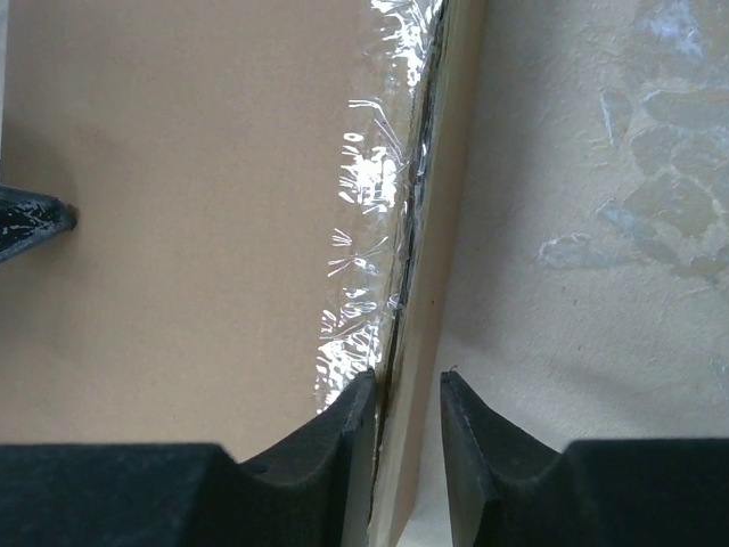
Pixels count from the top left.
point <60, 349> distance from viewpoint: 8.3 inches
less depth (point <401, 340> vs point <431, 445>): point <401, 340>
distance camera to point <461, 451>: 3.3 inches
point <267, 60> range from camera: 6.4 inches
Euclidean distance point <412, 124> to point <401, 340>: 2.5 inches
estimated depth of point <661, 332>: 6.8 inches
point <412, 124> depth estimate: 5.6 inches
